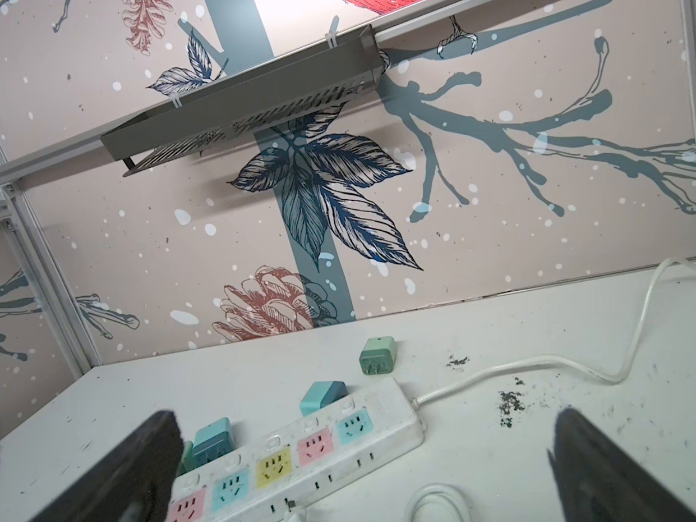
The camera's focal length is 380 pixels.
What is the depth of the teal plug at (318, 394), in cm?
43.3
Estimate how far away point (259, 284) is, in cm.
73.4
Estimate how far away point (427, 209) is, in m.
0.634
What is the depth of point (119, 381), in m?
0.706
